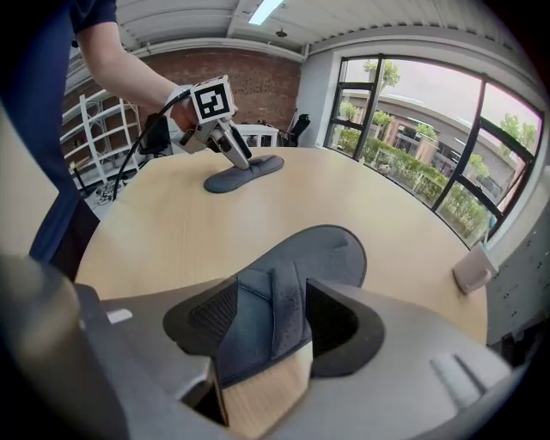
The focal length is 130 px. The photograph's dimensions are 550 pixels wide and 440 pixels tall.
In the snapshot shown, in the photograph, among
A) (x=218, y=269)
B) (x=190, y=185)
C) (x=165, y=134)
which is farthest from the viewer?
(x=165, y=134)

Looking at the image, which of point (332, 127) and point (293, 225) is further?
point (332, 127)

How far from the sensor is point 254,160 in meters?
0.332

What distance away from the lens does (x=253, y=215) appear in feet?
0.672

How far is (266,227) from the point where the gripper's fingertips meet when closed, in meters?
0.089

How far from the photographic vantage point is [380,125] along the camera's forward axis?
1.533 m

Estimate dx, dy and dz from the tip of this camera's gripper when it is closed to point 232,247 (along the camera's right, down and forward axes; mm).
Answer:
(-46, -12, 48)

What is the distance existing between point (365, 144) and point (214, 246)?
2817 millimetres

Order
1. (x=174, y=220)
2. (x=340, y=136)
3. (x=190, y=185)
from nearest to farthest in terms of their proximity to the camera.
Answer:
(x=174, y=220), (x=190, y=185), (x=340, y=136)

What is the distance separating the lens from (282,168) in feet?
1.253

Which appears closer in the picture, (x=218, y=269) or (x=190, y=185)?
(x=218, y=269)

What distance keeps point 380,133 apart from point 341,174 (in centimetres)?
231.4

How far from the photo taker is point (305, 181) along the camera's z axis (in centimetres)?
32.6

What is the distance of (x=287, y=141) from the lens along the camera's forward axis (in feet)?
8.190

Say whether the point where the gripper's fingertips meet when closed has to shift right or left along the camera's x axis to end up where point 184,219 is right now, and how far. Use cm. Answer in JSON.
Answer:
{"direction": "left", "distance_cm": 13.6}

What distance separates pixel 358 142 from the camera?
6.243ft

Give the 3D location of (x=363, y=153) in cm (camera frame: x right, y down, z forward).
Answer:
(167.3, -115.8, 199.3)

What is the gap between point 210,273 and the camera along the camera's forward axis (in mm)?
125

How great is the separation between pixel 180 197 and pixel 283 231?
21.2 cm

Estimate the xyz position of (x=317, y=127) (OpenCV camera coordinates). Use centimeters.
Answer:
(93.8, -191.8, 242.4)

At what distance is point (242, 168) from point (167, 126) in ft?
9.660

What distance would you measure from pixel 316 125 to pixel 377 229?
307.1 cm

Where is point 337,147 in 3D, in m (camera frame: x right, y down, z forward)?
(1.389, -1.504, 2.499)

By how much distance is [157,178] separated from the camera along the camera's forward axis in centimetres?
27.2

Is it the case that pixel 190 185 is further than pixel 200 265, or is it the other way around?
pixel 190 185

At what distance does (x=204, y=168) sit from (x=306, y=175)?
295 millimetres
